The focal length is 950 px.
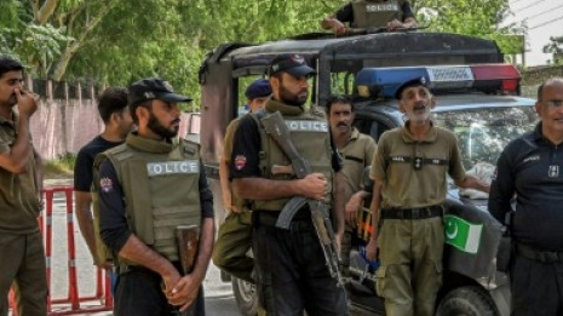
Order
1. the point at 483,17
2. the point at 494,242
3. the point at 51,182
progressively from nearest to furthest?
the point at 494,242 < the point at 483,17 < the point at 51,182

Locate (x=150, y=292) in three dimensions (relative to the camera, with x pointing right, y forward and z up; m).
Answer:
(-0.59, 4.39, -0.61)

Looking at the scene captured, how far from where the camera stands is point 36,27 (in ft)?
68.1

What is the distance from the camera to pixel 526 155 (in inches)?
178

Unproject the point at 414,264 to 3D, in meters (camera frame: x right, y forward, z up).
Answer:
(0.76, 5.43, -0.61)

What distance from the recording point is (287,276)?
4.90 m

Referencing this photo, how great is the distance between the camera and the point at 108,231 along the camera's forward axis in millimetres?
4258

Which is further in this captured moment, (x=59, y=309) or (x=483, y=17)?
(x=483, y=17)

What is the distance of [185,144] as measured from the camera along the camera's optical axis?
4558 mm

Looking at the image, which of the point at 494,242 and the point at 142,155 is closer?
the point at 142,155

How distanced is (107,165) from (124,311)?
2.19 ft

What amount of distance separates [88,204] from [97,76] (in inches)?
1207

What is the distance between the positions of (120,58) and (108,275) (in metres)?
23.9

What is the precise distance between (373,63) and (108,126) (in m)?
2.76

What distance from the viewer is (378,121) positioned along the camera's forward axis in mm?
6495

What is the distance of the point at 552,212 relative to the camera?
4384 millimetres

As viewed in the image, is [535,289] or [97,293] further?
[97,293]

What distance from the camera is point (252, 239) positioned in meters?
5.21

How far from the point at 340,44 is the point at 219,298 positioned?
2648 millimetres

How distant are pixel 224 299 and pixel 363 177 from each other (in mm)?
2806

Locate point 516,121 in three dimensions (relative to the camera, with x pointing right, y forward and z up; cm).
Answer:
(160, 638, 25)

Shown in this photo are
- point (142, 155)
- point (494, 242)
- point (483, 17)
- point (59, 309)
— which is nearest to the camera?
point (142, 155)

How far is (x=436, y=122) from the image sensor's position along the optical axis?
617 centimetres
